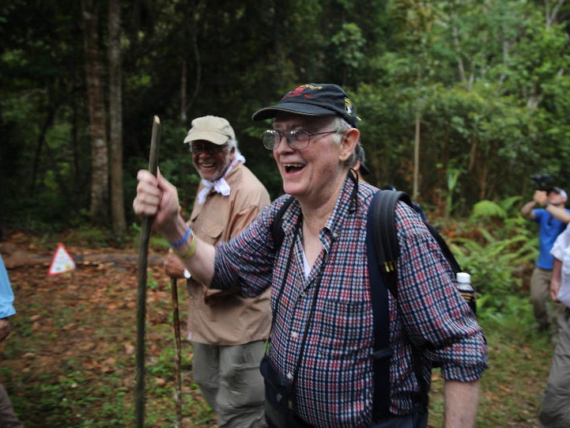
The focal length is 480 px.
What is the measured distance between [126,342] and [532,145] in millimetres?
10895

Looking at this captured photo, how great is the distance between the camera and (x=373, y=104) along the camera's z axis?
470 inches

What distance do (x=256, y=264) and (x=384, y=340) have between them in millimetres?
843

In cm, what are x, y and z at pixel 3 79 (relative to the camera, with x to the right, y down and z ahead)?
(-714, -341, 1221)

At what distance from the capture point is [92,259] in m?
8.24

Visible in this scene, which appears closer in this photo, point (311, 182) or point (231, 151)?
point (311, 182)

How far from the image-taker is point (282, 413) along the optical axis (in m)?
2.02

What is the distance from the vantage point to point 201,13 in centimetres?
1311

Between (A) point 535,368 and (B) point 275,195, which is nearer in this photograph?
(A) point 535,368

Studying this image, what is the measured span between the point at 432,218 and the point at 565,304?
23.9 ft

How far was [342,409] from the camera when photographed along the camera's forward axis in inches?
72.3

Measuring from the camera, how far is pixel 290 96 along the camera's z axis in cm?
200

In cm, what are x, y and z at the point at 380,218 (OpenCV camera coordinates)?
(37, 2, 184)

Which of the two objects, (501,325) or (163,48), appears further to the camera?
(163,48)

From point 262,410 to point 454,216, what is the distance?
961 cm

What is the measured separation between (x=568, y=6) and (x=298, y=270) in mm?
16978

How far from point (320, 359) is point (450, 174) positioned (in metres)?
10.6

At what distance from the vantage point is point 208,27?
13246 millimetres

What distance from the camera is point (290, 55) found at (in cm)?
1305

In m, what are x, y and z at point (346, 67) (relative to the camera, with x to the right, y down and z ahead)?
(1.70, -4.02, 13.11)

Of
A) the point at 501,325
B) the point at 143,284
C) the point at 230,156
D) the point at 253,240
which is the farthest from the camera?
the point at 501,325

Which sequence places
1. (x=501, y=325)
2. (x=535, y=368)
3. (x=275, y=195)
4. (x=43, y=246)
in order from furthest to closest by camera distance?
(x=275, y=195)
(x=43, y=246)
(x=501, y=325)
(x=535, y=368)

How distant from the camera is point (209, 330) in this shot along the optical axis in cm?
330
